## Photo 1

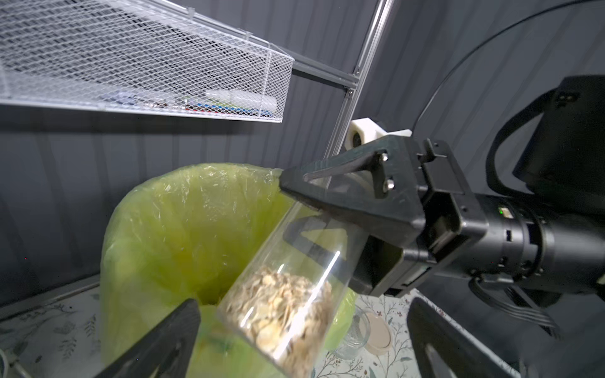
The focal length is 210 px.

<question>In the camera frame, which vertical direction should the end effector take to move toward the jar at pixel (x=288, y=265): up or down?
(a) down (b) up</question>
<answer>b</answer>
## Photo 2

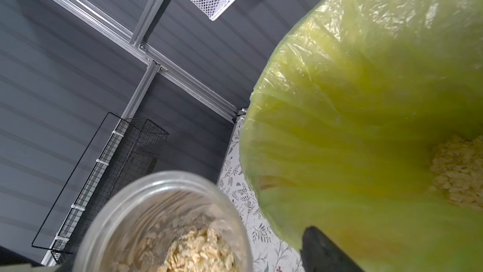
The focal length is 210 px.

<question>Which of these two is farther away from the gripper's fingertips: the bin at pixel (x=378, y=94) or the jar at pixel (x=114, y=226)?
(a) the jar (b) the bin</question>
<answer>b</answer>
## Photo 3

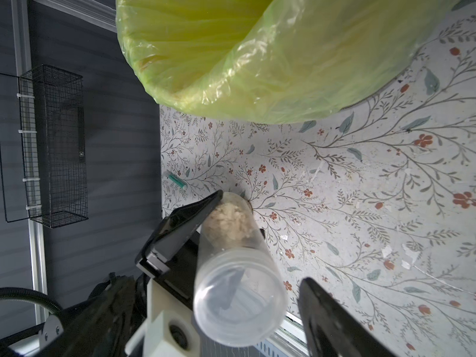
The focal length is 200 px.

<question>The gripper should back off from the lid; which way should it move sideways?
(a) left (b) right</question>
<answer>a</answer>
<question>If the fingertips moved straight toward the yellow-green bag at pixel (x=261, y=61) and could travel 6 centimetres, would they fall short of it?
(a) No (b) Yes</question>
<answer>b</answer>
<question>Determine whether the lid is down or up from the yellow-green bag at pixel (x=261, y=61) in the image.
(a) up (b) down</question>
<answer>b</answer>
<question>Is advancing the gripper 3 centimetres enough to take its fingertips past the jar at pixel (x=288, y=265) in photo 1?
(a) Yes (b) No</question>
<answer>a</answer>
